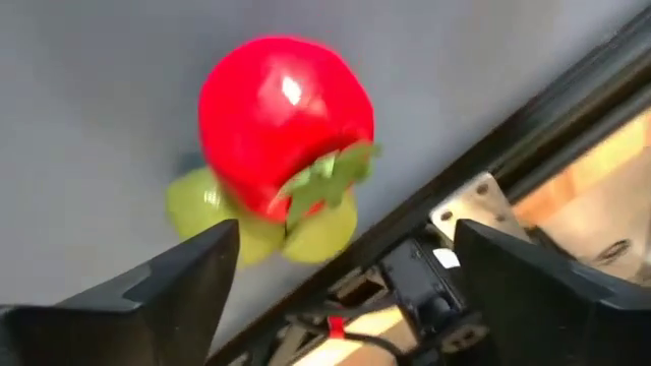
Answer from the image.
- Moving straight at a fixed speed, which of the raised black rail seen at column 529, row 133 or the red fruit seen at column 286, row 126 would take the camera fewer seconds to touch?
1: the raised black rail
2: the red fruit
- 2
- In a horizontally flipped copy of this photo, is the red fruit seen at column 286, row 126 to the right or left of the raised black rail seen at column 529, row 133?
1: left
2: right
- 2
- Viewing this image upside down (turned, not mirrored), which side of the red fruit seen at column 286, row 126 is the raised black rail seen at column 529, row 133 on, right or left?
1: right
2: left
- 2
